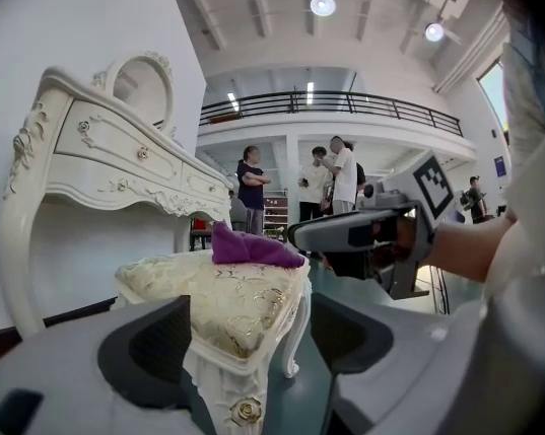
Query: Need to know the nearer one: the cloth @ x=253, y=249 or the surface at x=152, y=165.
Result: Looks like the cloth @ x=253, y=249.
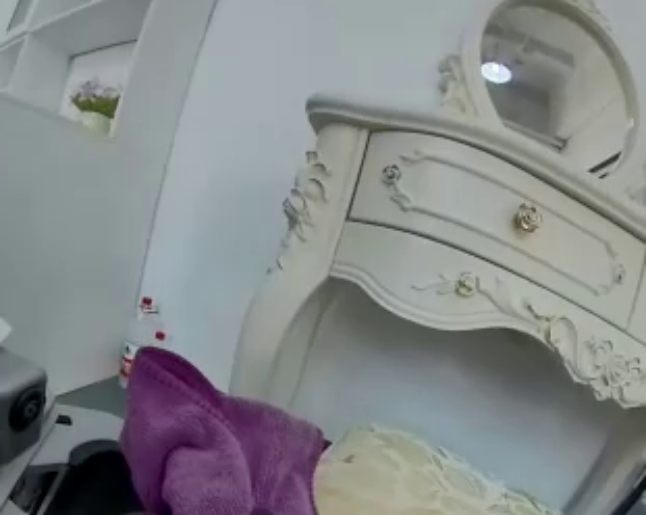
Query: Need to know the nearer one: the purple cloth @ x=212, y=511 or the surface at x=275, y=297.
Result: Looks like the purple cloth @ x=212, y=511.
